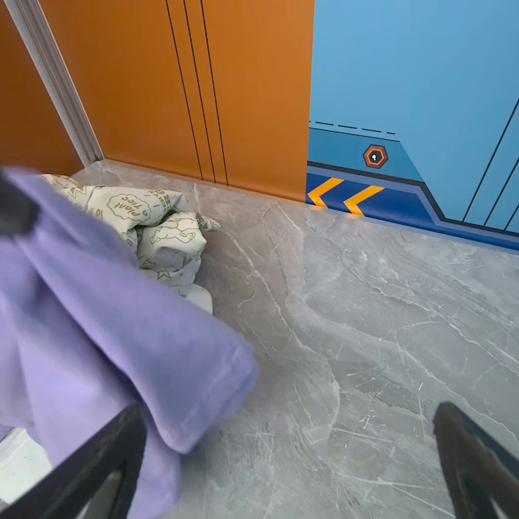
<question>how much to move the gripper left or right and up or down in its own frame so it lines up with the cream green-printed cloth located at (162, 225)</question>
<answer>Move 154 mm to the left and 49 mm down.</answer>
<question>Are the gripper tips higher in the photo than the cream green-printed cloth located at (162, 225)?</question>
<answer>No.</answer>
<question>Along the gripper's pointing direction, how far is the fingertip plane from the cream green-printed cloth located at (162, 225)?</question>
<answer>About 276 mm, forward only.</answer>
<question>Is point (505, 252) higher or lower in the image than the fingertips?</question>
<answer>Point (505, 252) is higher in the image.</answer>
